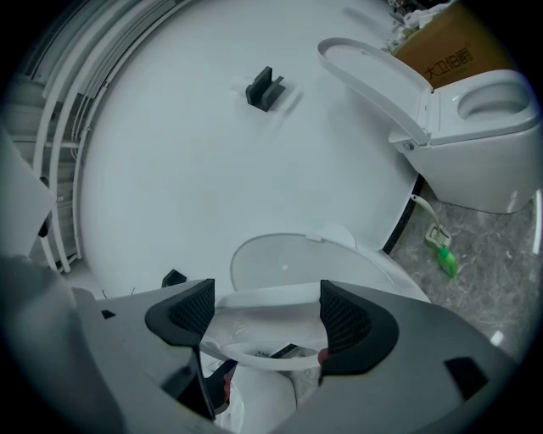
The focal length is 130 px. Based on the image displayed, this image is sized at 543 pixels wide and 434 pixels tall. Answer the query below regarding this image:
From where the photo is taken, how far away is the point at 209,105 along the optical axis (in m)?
0.443

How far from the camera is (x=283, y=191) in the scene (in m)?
0.534

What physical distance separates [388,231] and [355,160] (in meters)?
0.450

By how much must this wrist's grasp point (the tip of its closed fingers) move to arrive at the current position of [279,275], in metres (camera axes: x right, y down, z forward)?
(0.031, 0.073, 0.162)

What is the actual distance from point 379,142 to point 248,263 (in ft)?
2.622

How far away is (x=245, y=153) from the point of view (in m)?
0.498

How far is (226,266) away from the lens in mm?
606

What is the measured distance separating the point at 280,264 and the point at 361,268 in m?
0.169

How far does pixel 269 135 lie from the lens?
0.483 m

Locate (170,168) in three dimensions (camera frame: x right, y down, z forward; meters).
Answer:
(-0.465, -0.238, 0.499)

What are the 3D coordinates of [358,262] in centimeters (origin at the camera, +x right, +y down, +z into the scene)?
(17.6, 8.6, 21.7)

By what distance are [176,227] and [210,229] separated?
18.8 cm

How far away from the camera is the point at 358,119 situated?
0.455 m

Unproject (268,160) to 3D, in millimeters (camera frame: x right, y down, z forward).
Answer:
(-1, -240, 506)

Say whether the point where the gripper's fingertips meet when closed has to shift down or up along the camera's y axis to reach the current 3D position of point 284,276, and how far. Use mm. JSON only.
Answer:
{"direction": "down", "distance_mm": 74}

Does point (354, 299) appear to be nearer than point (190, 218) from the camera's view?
Yes

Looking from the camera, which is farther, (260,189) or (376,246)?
(376,246)

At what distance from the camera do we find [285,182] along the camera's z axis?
0.526 metres

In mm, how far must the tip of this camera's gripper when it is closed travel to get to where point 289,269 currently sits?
171

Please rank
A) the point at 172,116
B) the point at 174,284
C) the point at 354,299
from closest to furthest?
the point at 354,299 → the point at 172,116 → the point at 174,284

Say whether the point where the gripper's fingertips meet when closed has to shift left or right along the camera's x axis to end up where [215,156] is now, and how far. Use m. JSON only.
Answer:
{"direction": "left", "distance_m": 0.219}

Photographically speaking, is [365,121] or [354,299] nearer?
[354,299]

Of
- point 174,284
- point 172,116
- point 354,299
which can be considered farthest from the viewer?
point 174,284

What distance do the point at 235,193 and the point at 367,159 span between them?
2.114 ft

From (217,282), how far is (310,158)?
76.4 cm

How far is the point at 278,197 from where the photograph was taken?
0.539 m

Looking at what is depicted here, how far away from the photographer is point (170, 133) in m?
0.462
